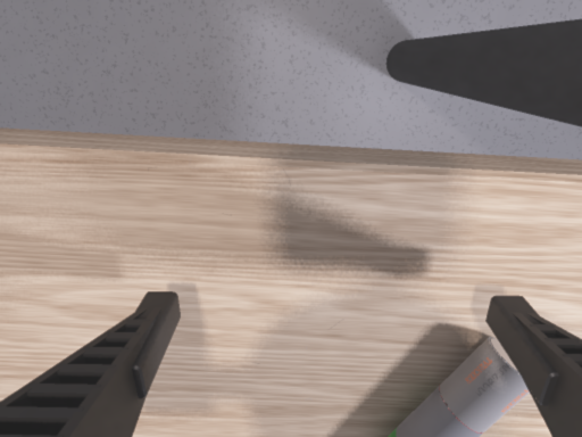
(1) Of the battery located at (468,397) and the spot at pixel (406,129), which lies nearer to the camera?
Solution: battery located at (468,397)
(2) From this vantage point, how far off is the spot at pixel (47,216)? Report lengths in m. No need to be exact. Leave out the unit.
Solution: 0.13
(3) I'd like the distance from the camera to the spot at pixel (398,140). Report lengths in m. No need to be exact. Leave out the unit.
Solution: 0.98
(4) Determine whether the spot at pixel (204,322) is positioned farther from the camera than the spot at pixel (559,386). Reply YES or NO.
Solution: YES
